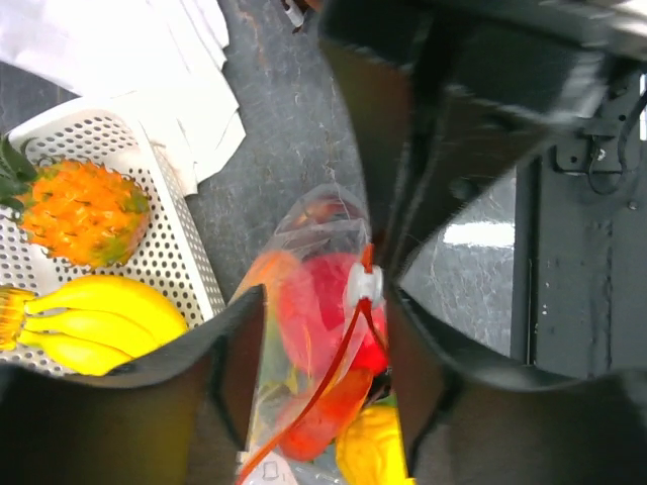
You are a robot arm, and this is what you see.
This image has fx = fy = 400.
Query: How far forward is the yellow fruit at 88,358, measured from the fingertips along where the gripper points? I need it in centimeters.
Result: Projected onto the approach axis, the distance from the fingertips to the yellow fruit at 88,358 comes to 8.3 centimetres.
Query: Say whether the yellow fruit at 88,358 is left of the gripper.
Result: Yes.
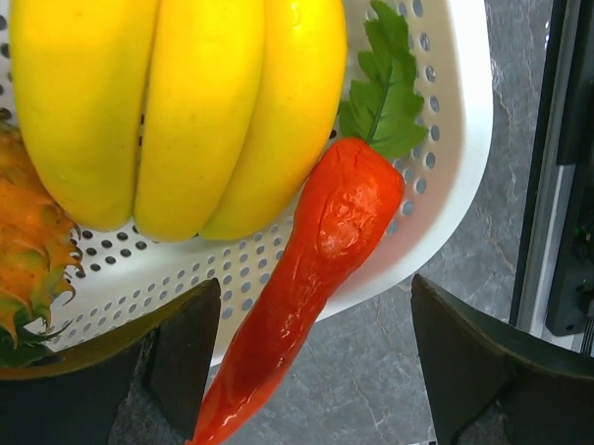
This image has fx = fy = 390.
Query: How far forward is the red chili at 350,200, measured from the fingertips along where the gripper points? I need it in centimeters.
Result: Projected onto the approach axis, the distance from the fingertips to the red chili comes to 2.7 centimetres.
Query: Say whether the red chili is left of the gripper.
Result: No.
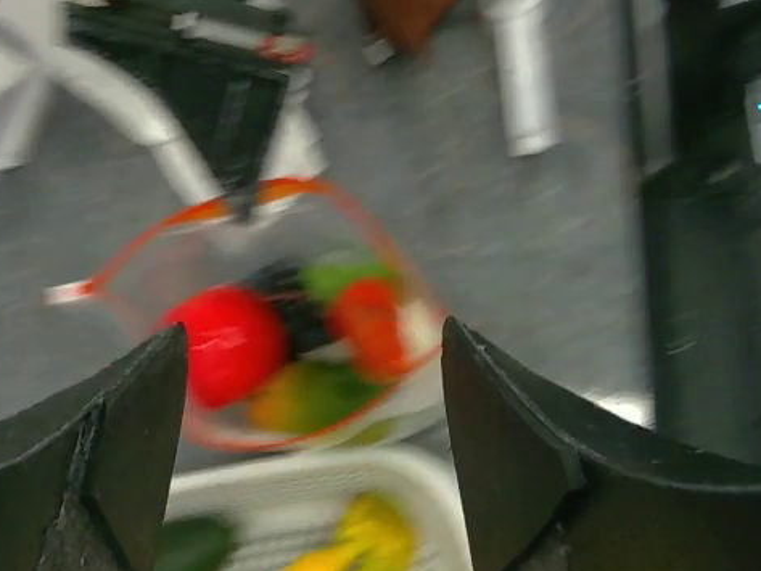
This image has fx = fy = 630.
Query: How far forward is the dark green fruit at 193,546, measured from the fingertips along where the gripper points? I need it in centimeters.
Result: Projected onto the approach axis, the distance from the fingertips to the dark green fruit at 193,546 comes to 4.8 centimetres.
Query: Say whether the dark green fruit at 193,546 is left of the gripper.
Result: Yes.
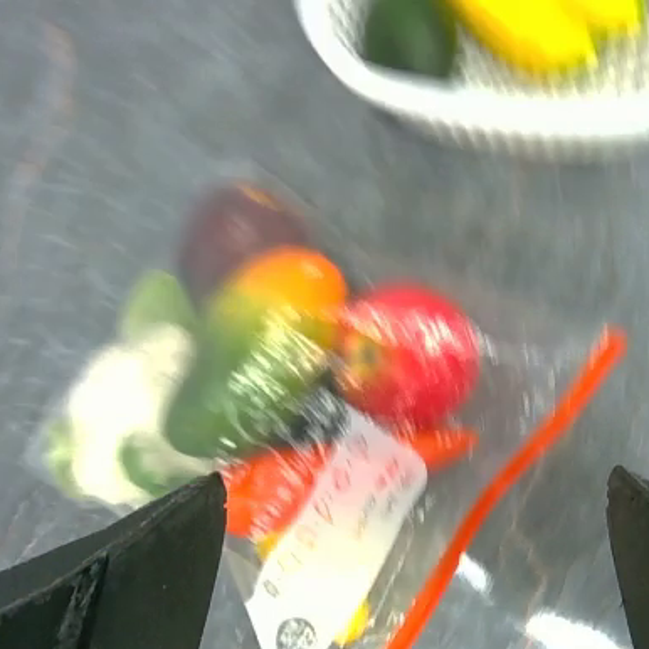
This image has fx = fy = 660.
Query: How far forward is the basket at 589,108, measured from the fingertips along where the gripper points? I need it in centimeters.
Result: Projected onto the approach axis, the distance from the fingertips to the basket comes to 24.4 centimetres.
Query: Say whether the basket is left of the gripper.
Result: No.
